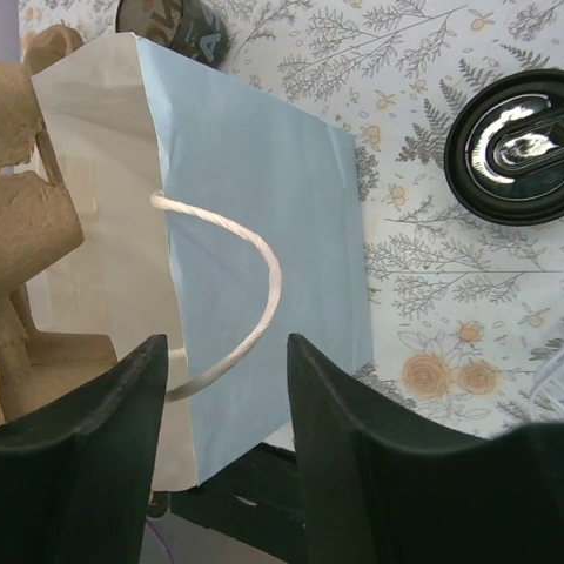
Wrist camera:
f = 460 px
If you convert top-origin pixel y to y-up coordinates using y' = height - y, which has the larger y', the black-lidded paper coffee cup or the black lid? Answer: the black-lidded paper coffee cup
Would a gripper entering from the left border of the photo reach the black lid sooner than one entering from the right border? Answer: no
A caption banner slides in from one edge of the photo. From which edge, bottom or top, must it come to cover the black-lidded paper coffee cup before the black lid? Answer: top
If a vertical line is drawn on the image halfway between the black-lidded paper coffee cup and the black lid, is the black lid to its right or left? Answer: right
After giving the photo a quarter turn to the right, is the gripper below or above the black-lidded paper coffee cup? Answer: below
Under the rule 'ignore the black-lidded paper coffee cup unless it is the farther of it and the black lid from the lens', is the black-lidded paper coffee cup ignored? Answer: no
